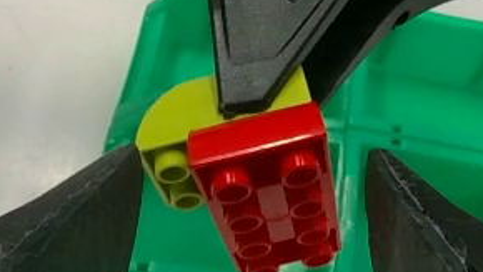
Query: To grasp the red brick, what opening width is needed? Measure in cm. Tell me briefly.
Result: The true width of the red brick is 3.1 cm.
